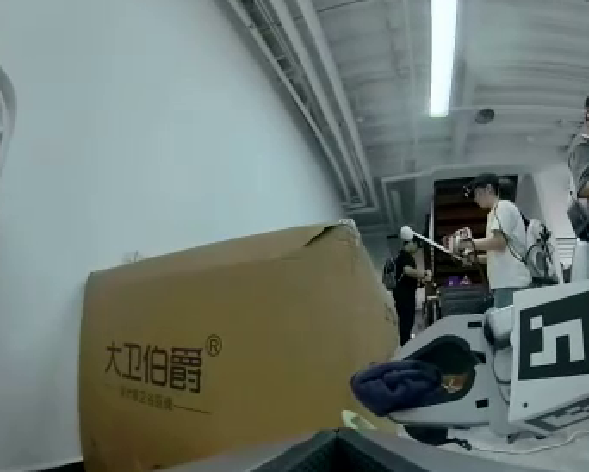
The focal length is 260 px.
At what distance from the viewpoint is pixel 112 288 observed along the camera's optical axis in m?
0.586

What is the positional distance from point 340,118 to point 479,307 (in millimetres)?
2344

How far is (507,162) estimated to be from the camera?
8.485 feet

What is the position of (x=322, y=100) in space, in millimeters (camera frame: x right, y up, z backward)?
(212, 1164, -2202)

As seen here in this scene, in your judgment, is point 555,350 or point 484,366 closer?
point 555,350

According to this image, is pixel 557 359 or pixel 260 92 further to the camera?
pixel 260 92

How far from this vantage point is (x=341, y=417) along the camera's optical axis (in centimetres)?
27.1

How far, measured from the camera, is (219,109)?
143.6 cm

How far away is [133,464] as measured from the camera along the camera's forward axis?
1.256ft

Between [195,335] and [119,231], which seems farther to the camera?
[119,231]

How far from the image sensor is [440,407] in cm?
15.7

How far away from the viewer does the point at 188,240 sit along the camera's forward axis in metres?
1.110

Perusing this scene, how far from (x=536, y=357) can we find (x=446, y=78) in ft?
7.842

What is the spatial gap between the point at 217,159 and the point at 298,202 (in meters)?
0.996

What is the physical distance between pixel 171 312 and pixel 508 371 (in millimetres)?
503

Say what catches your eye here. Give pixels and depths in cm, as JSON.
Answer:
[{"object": "cloth", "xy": [409, 378], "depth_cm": 18.6}]

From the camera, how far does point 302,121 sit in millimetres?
2608

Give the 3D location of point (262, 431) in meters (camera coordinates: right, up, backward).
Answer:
(-0.055, -0.272, -0.304)
